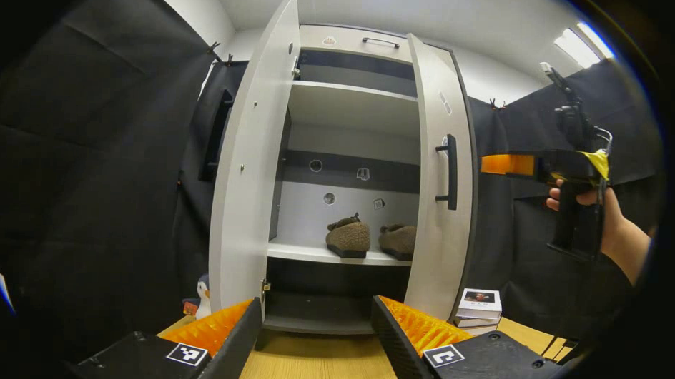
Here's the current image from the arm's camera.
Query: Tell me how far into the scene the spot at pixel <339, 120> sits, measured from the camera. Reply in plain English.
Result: The camera sees the spot at pixel <339, 120> at a depth of 27.6 in.
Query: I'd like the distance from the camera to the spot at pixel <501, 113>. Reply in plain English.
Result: The depth at the spot at pixel <501, 113> is 41.3 in.
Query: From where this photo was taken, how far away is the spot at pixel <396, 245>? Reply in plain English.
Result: The distance from the camera to the spot at pixel <396, 245> is 18.8 in.
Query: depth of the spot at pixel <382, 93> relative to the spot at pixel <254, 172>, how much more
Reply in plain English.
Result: The depth of the spot at pixel <382, 93> minus the depth of the spot at pixel <254, 172> comes out to 8.6 in.
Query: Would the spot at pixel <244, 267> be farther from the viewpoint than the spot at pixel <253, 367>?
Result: no
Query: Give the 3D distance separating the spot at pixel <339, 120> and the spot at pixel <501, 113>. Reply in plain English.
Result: In the real scene, the spot at pixel <339, 120> and the spot at pixel <501, 113> are separated by 42.6 in, point to point.
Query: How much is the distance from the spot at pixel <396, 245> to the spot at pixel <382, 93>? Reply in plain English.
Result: As the crow flies, the spot at pixel <396, 245> to the spot at pixel <382, 93> is 16.4 in.
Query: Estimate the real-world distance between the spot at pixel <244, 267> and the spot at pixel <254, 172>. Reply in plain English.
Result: The Euclidean distance from the spot at pixel <244, 267> to the spot at pixel <254, 172> measures 6.0 in.
